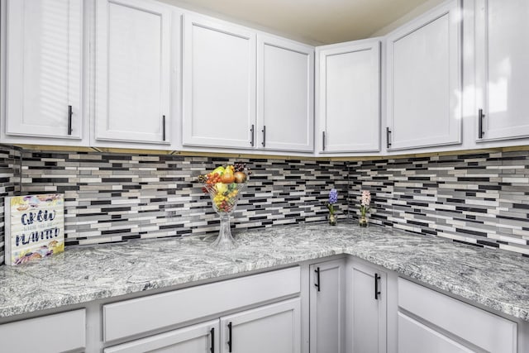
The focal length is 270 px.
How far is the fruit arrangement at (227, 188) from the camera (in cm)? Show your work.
Endpoints: (209, 195), (250, 172)
True size ≈ 24.7 cm
Size in the image = √((250 - 209)² + (195 - 172)²) = 47 px
Distance = focal length · true size / size in the image = 270 · 24.7 / 47 = 141.9 cm
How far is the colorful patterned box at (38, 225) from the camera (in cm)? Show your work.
Endpoints: (33, 194), (33, 260)
True size ≈ 29.6 cm
Size in the image = 260 - 194 = 66 px
Distance = focal length · true size / size in the image = 270 · 29.6 / 66 = 121.1 cm
